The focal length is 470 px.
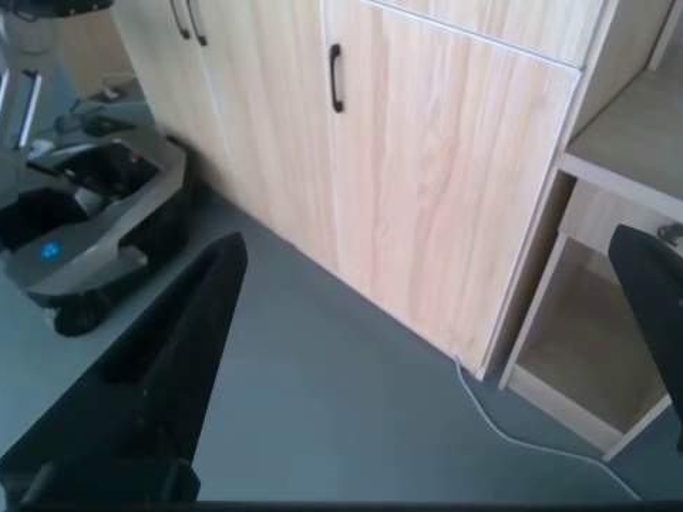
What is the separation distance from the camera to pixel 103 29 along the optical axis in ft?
5.599

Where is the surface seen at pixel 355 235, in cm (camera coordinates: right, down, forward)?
(3.4, -4.2, 106.2)

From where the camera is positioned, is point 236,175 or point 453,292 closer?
point 453,292

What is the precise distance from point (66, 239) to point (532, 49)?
1.075m

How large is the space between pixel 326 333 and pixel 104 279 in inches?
21.43

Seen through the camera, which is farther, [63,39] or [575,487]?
[63,39]

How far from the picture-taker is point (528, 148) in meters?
0.652

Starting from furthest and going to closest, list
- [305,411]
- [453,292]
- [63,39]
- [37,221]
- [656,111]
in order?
[63,39] > [37,221] > [305,411] > [453,292] > [656,111]

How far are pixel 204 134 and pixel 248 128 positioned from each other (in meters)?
0.223

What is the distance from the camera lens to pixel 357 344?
117.0 centimetres

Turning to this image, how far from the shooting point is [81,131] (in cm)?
169.9

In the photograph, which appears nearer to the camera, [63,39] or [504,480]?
[504,480]

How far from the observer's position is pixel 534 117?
24.49 inches

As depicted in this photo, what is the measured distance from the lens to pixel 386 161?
2.816ft

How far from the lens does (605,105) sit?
0.679m

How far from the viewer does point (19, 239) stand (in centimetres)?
123.1

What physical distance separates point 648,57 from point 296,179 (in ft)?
2.334

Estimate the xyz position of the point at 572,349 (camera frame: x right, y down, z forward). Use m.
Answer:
(0.516, 0.210, 1.011)

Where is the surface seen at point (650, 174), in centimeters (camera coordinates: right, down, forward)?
(39.8, -10.5, 58.0)

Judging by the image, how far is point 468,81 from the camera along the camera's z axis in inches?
25.96

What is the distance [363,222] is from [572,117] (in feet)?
1.634

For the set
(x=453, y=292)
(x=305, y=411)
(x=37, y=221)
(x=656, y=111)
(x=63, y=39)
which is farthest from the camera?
(x=63, y=39)

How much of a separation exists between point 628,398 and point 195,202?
4.169 ft
